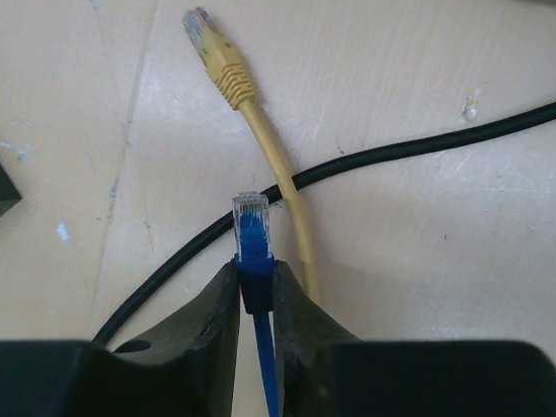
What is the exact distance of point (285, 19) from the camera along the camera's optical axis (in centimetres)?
16.5

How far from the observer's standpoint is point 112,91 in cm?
18.2

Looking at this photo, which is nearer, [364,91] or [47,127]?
[364,91]

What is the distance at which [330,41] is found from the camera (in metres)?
0.163

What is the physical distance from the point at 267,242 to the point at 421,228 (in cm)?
6.7

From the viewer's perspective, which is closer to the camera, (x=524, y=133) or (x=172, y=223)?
(x=524, y=133)

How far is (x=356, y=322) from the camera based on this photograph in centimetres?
17.2

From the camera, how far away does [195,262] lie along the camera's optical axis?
18.3cm

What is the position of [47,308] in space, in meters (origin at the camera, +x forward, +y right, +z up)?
(0.200, -0.119, -0.051)

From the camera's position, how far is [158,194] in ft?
0.600

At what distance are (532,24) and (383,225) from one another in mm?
92

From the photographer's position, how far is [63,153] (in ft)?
0.623

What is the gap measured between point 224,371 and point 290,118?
11.1cm

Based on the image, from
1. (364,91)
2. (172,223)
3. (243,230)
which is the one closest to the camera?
(243,230)

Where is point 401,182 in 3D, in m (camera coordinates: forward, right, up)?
(0.163, 0.050, 0.011)

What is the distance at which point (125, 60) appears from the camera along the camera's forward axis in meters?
0.179

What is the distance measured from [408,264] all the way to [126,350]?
0.126m

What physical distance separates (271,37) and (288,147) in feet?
0.150

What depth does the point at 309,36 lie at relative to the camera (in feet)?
0.539

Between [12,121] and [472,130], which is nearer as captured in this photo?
[472,130]

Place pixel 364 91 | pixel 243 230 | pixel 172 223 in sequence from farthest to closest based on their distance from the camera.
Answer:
1. pixel 172 223
2. pixel 364 91
3. pixel 243 230

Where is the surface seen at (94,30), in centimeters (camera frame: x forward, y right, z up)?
(18.1, -8.4, 8.1)

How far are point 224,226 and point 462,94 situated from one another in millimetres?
110
